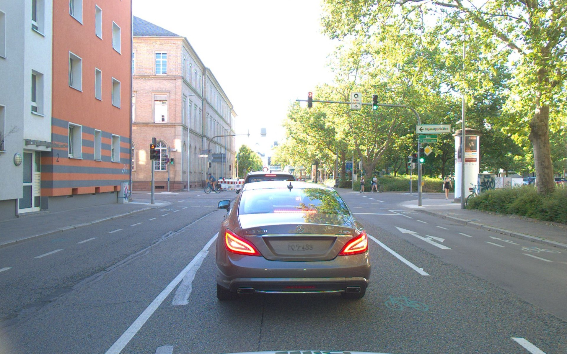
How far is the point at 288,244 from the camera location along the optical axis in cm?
515

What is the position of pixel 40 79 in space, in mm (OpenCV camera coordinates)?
(-8948, -3261, 17254)

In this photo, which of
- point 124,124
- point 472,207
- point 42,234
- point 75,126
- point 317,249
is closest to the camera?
point 317,249

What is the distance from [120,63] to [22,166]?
1117 cm

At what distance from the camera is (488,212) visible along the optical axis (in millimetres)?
20015

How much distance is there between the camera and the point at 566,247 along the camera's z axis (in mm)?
11483

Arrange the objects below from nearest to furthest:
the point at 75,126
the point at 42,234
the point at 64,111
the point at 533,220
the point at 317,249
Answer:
1. the point at 317,249
2. the point at 42,234
3. the point at 533,220
4. the point at 64,111
5. the point at 75,126

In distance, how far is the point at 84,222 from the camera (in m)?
15.7

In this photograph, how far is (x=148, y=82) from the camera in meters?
44.1

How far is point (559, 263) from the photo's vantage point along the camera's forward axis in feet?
29.5

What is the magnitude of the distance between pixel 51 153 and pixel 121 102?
815 cm

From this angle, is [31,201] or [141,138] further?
[141,138]

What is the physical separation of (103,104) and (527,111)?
19.2m

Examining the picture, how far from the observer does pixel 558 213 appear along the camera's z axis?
608 inches

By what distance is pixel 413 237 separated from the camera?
12.4m

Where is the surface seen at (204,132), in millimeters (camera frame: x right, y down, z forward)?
(-9892, -4758, 56532)

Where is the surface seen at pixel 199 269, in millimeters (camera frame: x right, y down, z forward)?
(-1462, 1510, 7887)

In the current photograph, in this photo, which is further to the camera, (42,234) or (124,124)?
(124,124)

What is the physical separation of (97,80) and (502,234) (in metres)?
18.5

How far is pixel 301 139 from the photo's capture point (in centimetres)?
7192

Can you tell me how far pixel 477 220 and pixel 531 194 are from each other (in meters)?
2.18

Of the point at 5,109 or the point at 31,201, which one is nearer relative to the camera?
the point at 5,109

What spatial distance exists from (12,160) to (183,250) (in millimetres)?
8468
